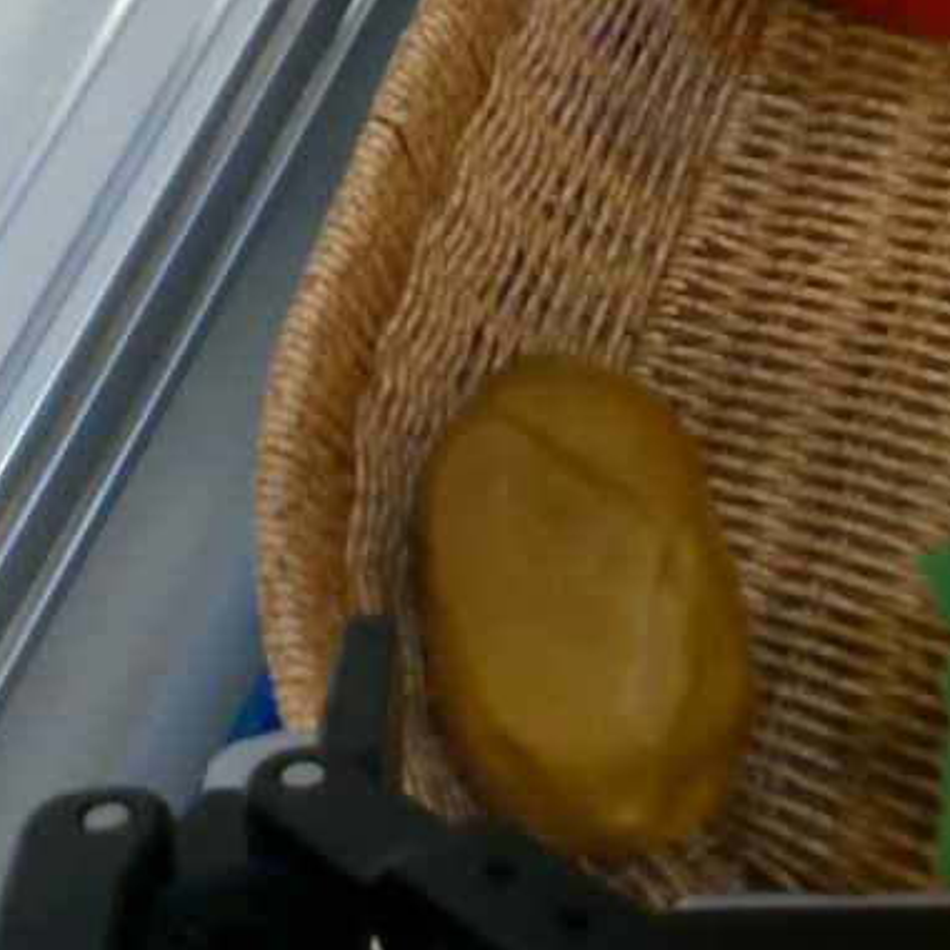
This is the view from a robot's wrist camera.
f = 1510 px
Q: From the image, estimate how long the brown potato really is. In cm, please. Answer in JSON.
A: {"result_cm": 8.7}
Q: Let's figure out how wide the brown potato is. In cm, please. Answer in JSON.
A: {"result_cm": 5.5}
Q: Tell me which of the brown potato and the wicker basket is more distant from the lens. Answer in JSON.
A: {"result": "wicker basket"}
